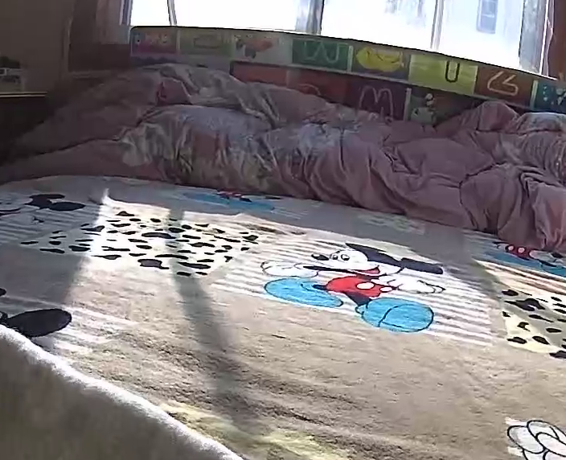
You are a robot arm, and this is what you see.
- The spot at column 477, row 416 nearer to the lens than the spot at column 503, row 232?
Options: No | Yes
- Yes
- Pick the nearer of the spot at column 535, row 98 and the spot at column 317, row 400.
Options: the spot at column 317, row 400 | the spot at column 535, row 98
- the spot at column 317, row 400
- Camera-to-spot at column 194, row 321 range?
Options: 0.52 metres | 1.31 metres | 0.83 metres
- 0.52 metres
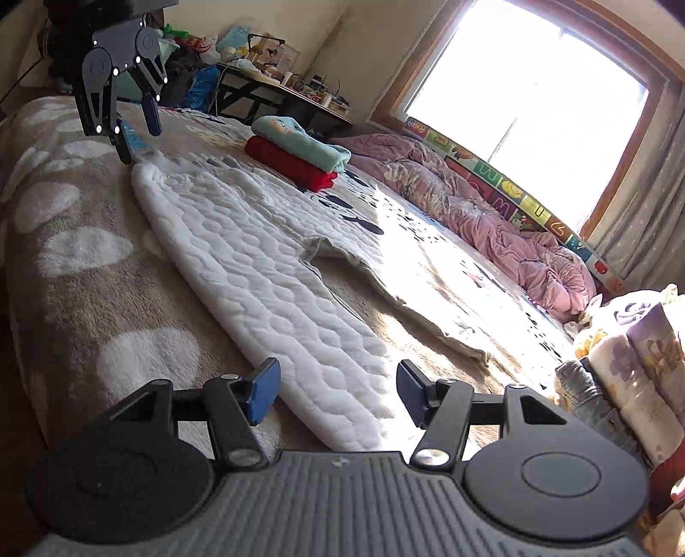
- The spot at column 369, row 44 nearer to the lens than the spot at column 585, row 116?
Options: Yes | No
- No
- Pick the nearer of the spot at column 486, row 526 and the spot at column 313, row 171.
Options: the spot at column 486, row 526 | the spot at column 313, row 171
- the spot at column 486, row 526
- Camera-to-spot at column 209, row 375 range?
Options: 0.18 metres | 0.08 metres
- 0.18 metres
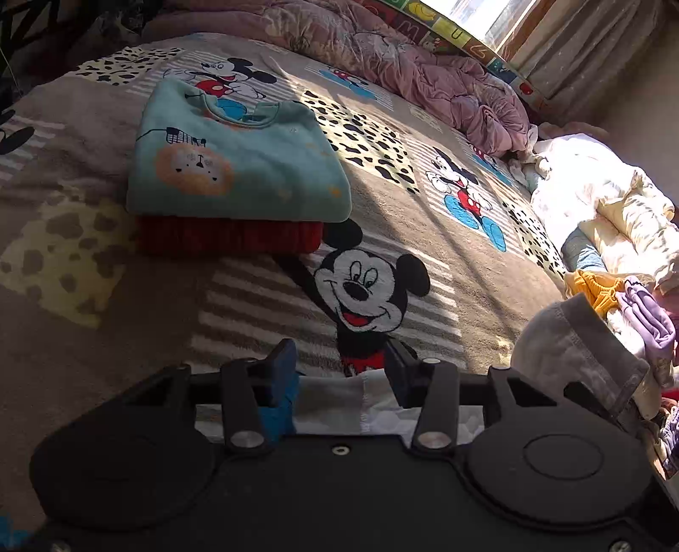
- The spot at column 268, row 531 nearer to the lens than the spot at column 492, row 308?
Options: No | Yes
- Yes
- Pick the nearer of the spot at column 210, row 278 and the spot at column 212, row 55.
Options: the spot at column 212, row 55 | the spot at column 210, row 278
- the spot at column 210, row 278
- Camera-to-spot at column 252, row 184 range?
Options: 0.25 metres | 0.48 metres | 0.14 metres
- 0.25 metres
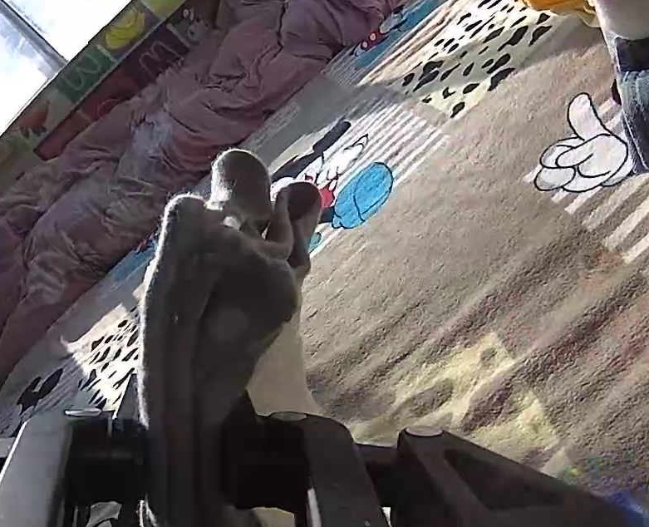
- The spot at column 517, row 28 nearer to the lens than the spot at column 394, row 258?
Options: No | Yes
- No
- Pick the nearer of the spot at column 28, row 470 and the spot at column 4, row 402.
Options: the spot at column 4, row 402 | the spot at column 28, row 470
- the spot at column 28, row 470
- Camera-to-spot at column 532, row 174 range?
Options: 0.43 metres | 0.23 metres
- 0.43 metres
